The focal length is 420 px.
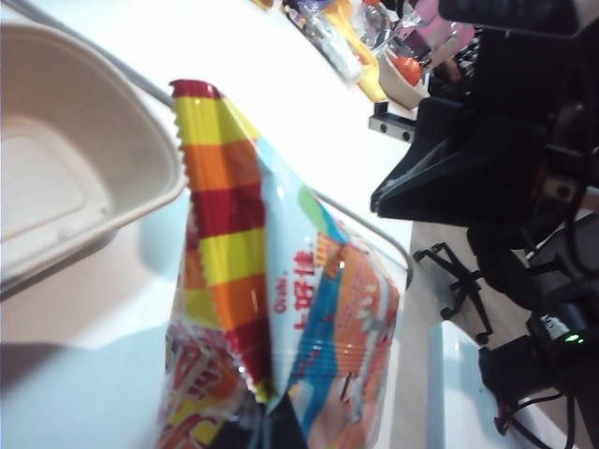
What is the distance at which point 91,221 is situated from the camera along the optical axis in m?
0.23

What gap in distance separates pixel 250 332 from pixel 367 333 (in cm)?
4.3

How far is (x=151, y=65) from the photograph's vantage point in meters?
0.36

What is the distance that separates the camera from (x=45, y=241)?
0.21 m

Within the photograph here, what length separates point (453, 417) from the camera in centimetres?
40.9

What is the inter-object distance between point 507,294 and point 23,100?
225.0 centimetres

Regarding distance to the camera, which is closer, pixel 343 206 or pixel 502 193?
pixel 502 193

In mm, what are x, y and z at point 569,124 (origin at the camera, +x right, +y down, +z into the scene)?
(137, -53, 224)

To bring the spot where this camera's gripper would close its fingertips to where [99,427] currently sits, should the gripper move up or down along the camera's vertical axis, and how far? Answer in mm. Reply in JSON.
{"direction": "down", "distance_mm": 49}

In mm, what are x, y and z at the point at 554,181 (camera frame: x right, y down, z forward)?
(124, -23, 215)

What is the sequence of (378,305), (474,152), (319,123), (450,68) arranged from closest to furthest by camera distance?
(378,305), (474,152), (319,123), (450,68)

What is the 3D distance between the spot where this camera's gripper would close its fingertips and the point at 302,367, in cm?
1.5

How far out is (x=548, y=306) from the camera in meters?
0.46

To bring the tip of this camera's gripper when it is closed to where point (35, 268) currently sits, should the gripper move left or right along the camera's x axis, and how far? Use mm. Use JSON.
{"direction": "left", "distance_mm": 87}

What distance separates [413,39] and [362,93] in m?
0.49

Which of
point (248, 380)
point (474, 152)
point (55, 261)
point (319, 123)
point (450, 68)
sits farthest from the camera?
point (450, 68)

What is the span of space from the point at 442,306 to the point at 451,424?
6.128 feet

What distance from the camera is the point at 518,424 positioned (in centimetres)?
45.9

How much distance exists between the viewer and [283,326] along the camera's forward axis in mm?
104

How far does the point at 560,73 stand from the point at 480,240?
7.113 ft

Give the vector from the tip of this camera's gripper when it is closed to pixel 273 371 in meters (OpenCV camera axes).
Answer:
(0.001, -0.003, 0.007)

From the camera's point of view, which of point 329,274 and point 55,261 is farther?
point 55,261

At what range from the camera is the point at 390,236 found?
19.84 inches

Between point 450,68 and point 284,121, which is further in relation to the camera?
point 450,68

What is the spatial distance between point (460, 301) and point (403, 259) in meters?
1.88

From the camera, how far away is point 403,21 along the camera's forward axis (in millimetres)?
1046

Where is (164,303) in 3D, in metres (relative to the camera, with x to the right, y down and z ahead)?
(-0.081, 0.044, 0.240)
